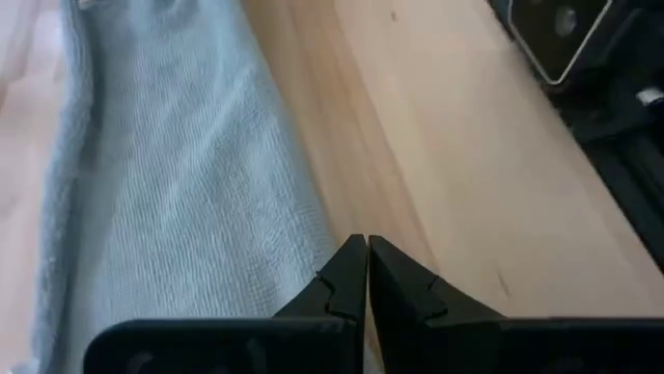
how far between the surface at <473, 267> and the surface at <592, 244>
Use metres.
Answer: I'd say 0.042 m.
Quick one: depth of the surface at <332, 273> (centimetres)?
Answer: It's 7.6 cm away.
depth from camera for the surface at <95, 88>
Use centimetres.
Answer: That's 21.4 cm.
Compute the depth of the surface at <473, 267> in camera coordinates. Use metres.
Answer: 0.129 m, roughly.
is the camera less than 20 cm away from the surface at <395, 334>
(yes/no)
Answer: yes
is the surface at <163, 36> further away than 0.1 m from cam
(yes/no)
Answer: yes
